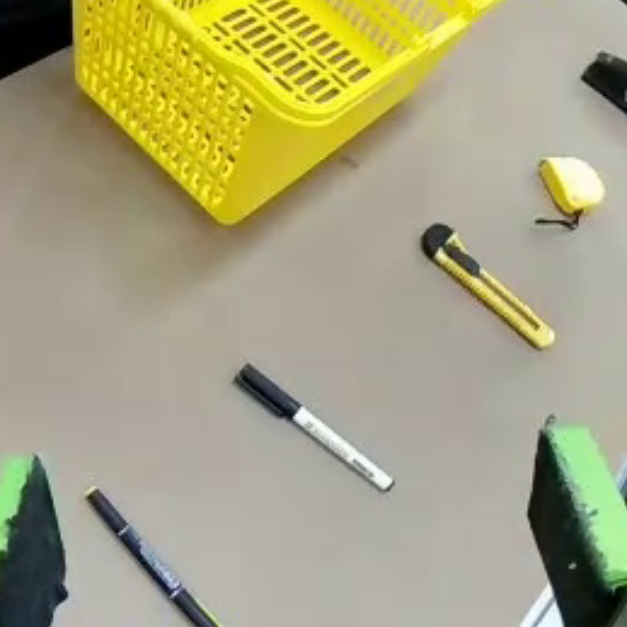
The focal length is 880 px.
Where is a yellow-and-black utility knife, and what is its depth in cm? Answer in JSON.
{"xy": [441, 243], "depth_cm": 74.0}
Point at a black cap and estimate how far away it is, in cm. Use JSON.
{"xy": [252, 381], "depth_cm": 61.5}
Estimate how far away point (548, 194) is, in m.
0.830
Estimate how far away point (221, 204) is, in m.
0.659
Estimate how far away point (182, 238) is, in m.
0.679
